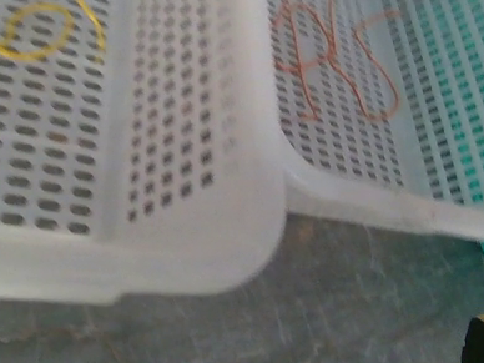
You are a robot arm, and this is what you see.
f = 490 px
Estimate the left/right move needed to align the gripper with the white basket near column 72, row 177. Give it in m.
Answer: 0.076 left
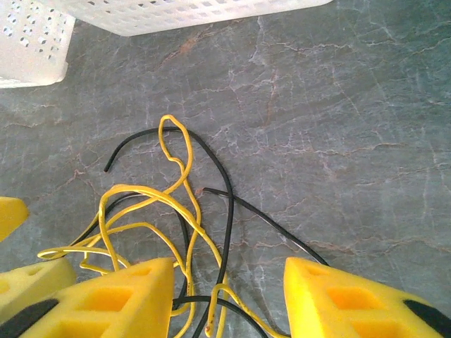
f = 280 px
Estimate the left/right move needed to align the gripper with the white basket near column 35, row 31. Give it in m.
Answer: 0.166 left
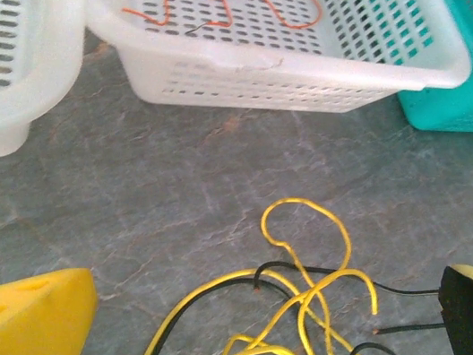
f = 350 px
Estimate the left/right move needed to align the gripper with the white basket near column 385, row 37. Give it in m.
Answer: 0.106 right
